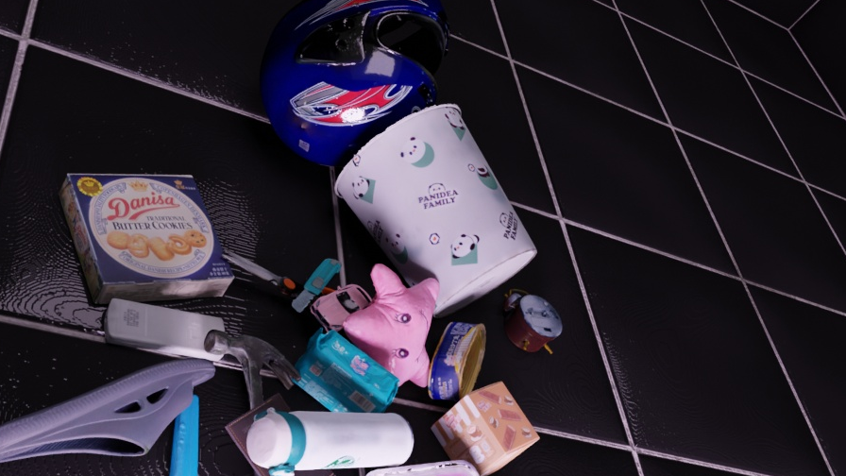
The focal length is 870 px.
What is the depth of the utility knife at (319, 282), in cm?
120.0
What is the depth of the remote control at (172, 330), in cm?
106.9
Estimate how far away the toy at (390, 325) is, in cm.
117.1
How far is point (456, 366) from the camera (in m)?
1.212
